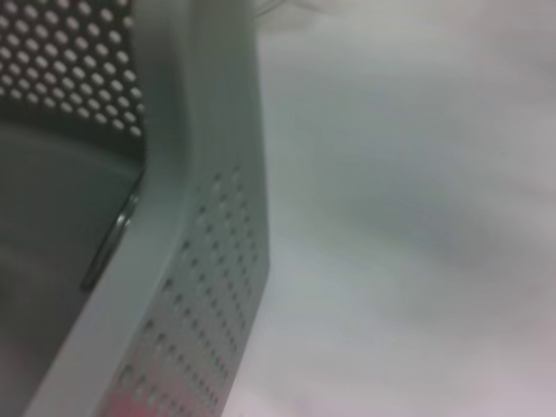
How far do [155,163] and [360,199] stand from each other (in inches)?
7.63

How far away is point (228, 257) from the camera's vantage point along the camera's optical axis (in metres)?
0.164

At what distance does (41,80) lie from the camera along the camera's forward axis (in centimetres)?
25.5

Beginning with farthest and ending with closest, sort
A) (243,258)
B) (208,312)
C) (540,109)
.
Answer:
(540,109), (243,258), (208,312)

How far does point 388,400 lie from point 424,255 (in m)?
0.072

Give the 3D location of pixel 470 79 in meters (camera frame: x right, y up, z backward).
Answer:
(0.116, 0.078, -0.312)

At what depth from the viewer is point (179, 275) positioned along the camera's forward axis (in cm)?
12.6

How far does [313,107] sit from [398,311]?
0.129 metres

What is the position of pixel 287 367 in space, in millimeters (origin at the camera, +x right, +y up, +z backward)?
(7, -70, -238)

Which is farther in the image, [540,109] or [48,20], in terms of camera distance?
[540,109]

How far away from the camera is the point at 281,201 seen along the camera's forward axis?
0.917ft

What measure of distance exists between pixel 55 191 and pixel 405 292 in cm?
18.8

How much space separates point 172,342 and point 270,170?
0.549ft

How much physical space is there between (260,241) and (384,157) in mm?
116

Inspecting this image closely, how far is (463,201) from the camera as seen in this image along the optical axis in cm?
27.3

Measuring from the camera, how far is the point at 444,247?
0.262 metres

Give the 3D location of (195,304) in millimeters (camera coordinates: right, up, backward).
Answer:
(-21, -25, -144)

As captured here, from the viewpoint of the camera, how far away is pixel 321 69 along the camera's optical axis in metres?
0.324

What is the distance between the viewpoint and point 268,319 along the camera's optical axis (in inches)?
9.81

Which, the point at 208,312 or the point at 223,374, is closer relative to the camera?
the point at 208,312

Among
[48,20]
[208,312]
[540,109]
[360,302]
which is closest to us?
[208,312]

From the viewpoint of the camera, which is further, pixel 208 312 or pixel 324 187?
pixel 324 187

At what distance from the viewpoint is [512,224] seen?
265mm
